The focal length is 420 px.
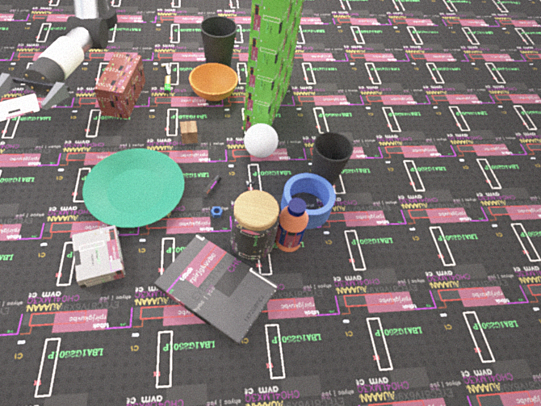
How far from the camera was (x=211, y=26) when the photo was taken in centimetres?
101.4

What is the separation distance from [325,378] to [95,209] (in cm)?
49.3

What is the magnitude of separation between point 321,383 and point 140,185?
1.600 ft

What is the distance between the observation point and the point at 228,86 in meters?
1.009

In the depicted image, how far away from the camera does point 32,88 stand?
78.3 centimetres

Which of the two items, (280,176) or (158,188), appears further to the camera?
(280,176)

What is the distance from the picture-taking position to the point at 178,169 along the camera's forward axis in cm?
83.5

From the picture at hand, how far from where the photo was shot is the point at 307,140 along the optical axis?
0.946 metres

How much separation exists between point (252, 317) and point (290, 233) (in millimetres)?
152

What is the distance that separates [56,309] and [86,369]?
0.374 ft

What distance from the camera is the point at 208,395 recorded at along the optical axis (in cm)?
62.4

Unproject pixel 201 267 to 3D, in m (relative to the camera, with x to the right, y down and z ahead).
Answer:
(-0.118, 0.111, 0.722)

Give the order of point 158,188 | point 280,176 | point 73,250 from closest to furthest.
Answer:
point 73,250
point 158,188
point 280,176

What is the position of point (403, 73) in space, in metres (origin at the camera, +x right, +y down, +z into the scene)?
(0.350, -0.343, 1.122)

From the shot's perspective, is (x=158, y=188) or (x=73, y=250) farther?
(x=158, y=188)

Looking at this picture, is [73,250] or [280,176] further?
[280,176]

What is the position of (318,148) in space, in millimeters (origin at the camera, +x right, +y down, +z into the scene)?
(96, -110, 844)

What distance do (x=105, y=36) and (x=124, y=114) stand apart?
175 mm

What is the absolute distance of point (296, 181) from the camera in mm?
818

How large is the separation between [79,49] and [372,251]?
70.3 centimetres

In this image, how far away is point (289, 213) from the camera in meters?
0.701

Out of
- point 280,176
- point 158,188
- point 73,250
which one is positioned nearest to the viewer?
point 73,250

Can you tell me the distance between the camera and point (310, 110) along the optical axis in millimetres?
1004
